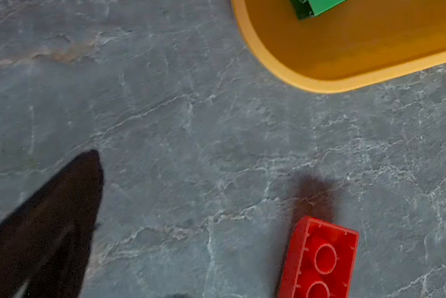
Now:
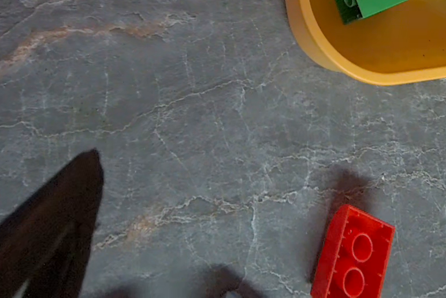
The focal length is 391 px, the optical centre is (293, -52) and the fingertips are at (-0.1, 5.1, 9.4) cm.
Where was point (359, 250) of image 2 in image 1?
[322, 262]
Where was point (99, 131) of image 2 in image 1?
[27, 172]
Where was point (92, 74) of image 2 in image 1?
[14, 110]
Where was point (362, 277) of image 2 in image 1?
[326, 290]
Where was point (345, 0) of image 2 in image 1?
out of view
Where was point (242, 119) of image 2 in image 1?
[191, 137]
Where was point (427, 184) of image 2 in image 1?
[395, 178]
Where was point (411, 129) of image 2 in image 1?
[376, 123]
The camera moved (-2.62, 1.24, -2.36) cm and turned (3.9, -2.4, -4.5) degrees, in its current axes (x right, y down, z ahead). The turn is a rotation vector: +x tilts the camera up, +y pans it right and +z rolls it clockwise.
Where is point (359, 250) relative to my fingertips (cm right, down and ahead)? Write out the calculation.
In image 1: (322, 262)
Lens distortion: small
Without the rotation = (322, 262) rotated by (-3.9, 2.4, 4.5) degrees = (313, 311)
Parallax in y = 311 − 250 = 61 px
Pixels from centre = 311 − (-52) = 363 px
Depth = (focal length × move down − pixels from centre × move ahead) / parallax = (391 × 1.24 − 363 × (-2.36)) / 61 = (484.84 − (-856.68)) / 61 = 1341.52 / 61 = 22.0 cm
Right of the camera ≈ 3.7 cm
Down from the camera ≈ 15.9 cm
From the fingertips = (right, down, depth) − fingertips = (3.7, 15.9, 22.0) − (-0.1, 5.1, 9.4) = (3.8, 10.8, 12.6) cm
Between the fingers? no
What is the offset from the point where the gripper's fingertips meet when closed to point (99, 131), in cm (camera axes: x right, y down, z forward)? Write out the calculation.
In image 1: (27, 172)
Lens distortion: small
Without the rotation = (27, 172) rotated by (-3.9, 2.4, 4.5) degrees = (23, 180)
Parallax in x = 23 − 99 = -76 px
Pixels from centre = 23 − 293 = -270 px
Depth = (focal length × move right − pixels from centre × move ahead) / parallax = (391 × (-2.62) − (-270) × (-2.36)) / (-76) = (-1024.42 − 637.2) / (-76) = -1661.62 / (-76) = 21.9 cm
Right of the camera ≈ -10.8 cm
Down from the camera ≈ 9.6 cm
From the fingertips = (right, down, depth) − fingertips = (-10.8, 9.6, 21.9) − (-0.1, 5.1, 9.4) = (-10.7, 4.5, 12.5) cm
Between the fingers? no
